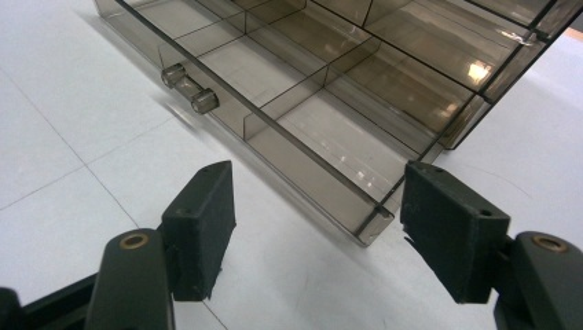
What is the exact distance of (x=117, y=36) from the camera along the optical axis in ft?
0.641

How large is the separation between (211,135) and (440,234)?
11.9 centimetres

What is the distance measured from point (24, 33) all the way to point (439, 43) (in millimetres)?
243

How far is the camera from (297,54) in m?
0.209

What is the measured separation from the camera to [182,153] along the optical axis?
148 millimetres

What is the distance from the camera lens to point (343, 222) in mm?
132

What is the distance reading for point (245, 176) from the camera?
5.72 inches

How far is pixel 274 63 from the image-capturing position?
20.1cm

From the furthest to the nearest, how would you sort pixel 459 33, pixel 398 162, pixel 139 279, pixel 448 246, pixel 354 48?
1. pixel 354 48
2. pixel 398 162
3. pixel 459 33
4. pixel 448 246
5. pixel 139 279

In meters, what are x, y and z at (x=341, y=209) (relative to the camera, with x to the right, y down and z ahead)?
(0.021, 0.019, 0.127)

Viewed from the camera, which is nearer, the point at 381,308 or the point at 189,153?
the point at 381,308

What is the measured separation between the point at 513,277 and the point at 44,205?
0.527ft

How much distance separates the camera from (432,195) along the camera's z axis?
0.078 meters

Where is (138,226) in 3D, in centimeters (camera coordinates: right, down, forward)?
(-6.3, 2.6, 12.3)

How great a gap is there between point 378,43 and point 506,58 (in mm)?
65

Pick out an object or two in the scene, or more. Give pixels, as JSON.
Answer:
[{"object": "smoky clear drawer", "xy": [310, 129]}]

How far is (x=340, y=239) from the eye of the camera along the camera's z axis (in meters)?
0.133

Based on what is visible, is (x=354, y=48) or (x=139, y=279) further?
(x=354, y=48)
